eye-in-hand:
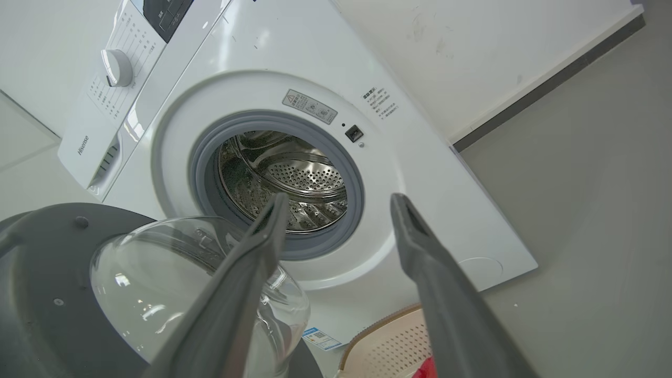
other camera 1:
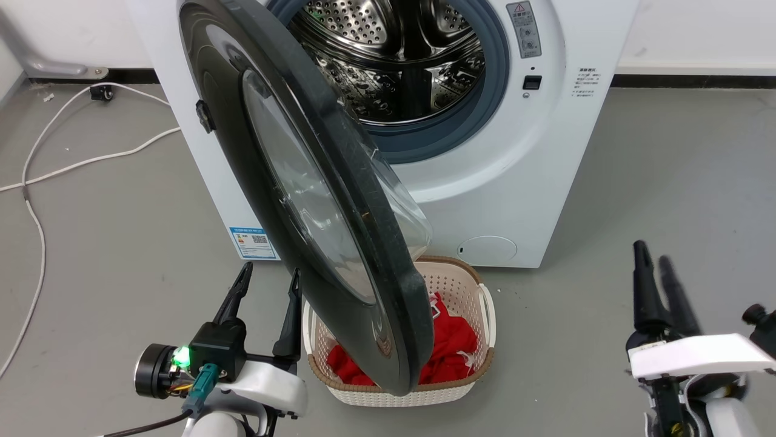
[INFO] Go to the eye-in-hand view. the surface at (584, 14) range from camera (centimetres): 73.5
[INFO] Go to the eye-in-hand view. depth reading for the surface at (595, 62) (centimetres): 78.9
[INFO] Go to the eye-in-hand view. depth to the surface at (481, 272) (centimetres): 53.1
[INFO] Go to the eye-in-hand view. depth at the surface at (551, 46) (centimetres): 79.1
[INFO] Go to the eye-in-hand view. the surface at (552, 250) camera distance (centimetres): 54.3
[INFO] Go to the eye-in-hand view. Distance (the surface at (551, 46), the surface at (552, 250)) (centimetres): 67.0
